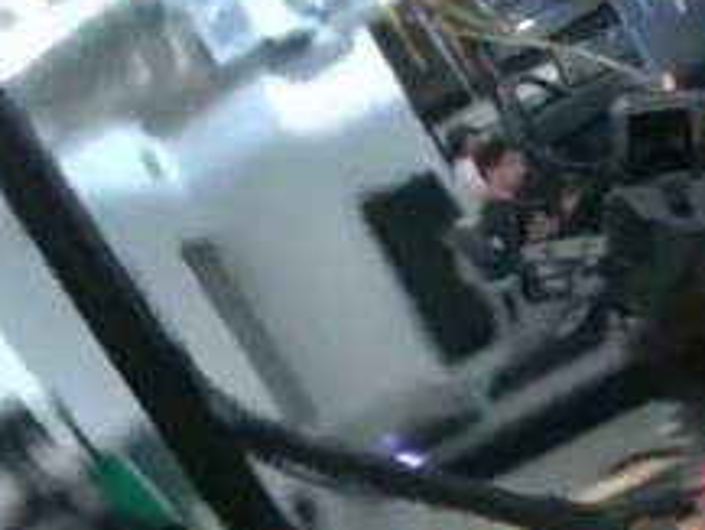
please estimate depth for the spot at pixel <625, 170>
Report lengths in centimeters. 62.4
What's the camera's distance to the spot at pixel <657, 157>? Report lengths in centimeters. 61.6
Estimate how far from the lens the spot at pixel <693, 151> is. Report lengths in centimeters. 60.8
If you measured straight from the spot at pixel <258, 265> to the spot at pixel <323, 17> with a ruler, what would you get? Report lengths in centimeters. 101.2
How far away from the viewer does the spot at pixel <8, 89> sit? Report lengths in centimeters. 81.3
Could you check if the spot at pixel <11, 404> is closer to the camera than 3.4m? no
